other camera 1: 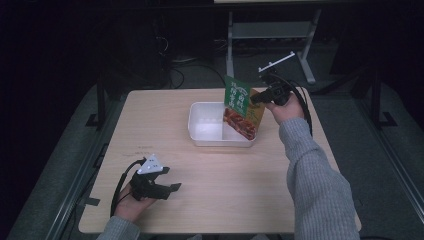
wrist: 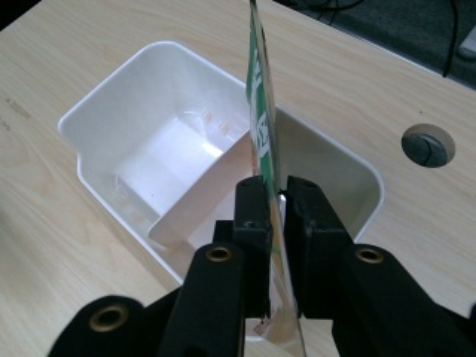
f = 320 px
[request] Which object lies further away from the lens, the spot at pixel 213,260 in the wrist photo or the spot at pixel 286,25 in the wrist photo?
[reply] the spot at pixel 286,25 in the wrist photo
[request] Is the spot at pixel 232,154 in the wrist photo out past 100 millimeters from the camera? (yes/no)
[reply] yes
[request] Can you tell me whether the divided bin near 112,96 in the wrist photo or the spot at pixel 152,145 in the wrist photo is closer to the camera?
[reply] the divided bin near 112,96 in the wrist photo
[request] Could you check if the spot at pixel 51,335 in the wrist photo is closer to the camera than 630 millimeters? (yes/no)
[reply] yes
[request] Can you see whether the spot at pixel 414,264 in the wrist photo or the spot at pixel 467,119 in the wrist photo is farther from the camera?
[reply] the spot at pixel 467,119 in the wrist photo
